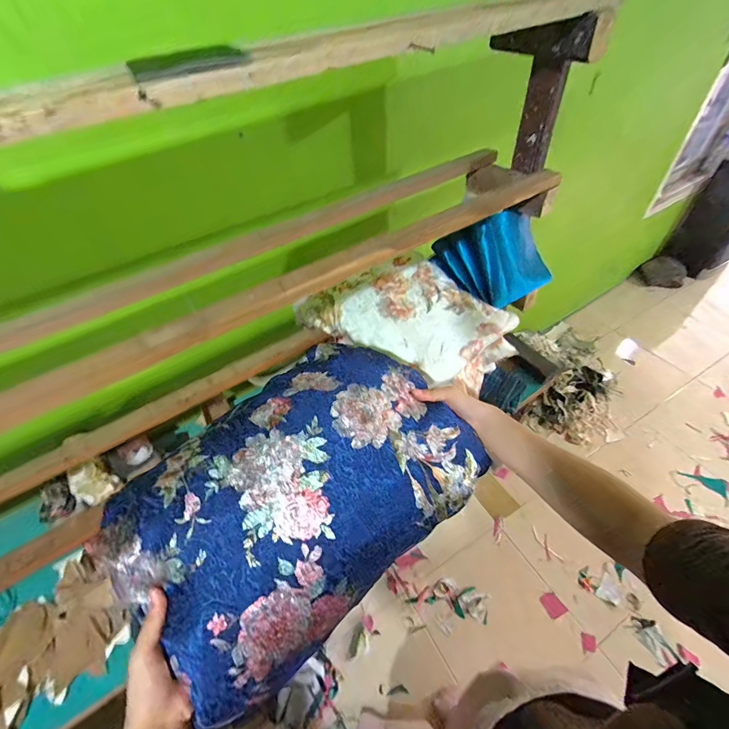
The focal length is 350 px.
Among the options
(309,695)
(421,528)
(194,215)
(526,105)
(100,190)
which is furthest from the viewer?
(309,695)

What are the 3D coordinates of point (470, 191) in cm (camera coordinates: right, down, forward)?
(22.7, -37.1, 75.0)

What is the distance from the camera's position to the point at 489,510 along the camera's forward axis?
1.25 m

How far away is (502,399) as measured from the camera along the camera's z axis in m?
0.85

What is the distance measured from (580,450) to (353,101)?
139.0 centimetres

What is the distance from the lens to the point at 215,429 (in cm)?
41.6

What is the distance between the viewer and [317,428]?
402 millimetres

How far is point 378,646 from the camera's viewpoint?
3.404 feet

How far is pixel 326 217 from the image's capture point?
34.79 inches

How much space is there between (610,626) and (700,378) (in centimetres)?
103.1

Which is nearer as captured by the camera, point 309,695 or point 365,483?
point 365,483

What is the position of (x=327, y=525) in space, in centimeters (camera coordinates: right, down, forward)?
(-3.9, 16.7, 36.3)

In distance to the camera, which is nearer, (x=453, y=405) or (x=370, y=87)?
(x=453, y=405)

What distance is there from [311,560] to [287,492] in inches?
2.76

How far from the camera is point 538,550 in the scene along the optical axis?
1.16m

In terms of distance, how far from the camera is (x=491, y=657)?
1000mm

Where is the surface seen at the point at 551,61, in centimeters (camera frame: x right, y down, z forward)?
(29.2, -47.5, 54.9)

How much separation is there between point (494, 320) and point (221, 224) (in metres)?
0.71

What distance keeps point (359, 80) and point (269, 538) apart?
756 millimetres

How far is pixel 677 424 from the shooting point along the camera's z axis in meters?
1.35

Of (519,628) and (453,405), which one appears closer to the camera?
(453,405)

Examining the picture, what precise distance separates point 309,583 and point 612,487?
0.34 metres

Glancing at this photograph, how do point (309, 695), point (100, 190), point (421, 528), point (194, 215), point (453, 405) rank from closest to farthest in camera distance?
1. point (421, 528)
2. point (453, 405)
3. point (100, 190)
4. point (194, 215)
5. point (309, 695)
